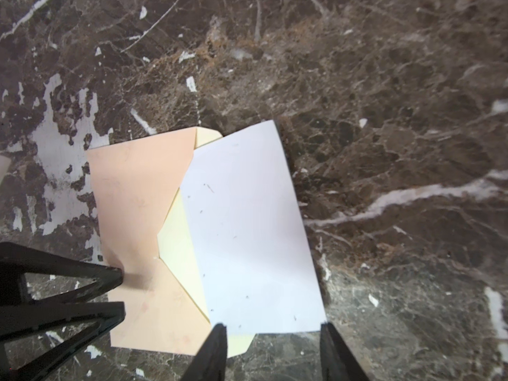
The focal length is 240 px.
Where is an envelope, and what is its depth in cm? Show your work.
Location: (139, 168)
Opposite edges: (143, 349), (153, 135)
Size in pixels = √((153 − 143)² + (349 − 135)²) = 214 px
Actual size ≈ 16.6 cm
Depth = focal length × actual size / size in pixels = 240 × 16.6 / 214 = 18.6 cm
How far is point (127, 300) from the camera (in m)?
0.20
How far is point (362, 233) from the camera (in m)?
0.14
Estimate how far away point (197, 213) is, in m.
0.17
